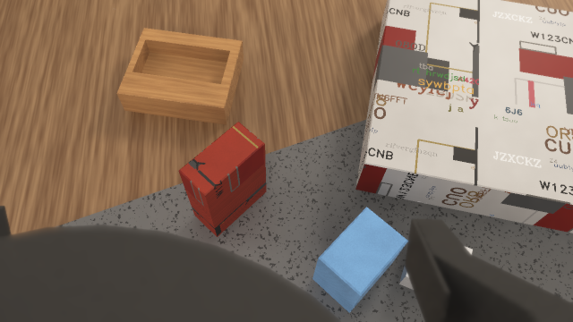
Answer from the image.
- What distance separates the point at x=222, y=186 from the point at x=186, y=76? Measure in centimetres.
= 15.2
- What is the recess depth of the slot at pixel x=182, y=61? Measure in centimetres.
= 1.6
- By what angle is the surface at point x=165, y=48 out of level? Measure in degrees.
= 90
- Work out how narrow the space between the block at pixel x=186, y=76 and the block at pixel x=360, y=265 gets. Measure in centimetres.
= 13.7
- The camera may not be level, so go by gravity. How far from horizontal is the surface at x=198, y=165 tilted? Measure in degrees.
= 0
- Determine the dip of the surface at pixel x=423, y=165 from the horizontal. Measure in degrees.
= 0
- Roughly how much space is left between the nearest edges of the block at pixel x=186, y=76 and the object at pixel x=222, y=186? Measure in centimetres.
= 4.9
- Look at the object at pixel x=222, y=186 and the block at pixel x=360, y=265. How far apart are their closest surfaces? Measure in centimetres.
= 7.0
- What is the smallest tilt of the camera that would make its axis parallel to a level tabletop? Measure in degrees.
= 60
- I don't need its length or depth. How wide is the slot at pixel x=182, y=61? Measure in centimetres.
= 3.6
